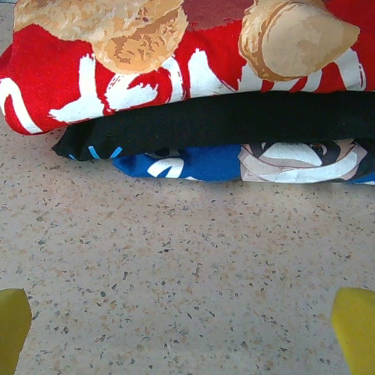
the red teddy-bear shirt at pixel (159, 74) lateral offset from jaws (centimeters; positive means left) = 1.0
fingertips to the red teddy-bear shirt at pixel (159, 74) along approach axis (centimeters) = 10.1
